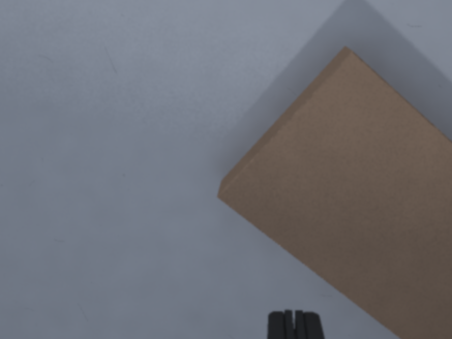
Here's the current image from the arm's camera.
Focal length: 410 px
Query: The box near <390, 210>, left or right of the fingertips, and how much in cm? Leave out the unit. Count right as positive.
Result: 6.4
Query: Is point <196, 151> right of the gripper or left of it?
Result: left
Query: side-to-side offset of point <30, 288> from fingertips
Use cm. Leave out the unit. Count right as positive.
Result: -17.2
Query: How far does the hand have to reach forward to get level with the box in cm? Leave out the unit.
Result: 11.1
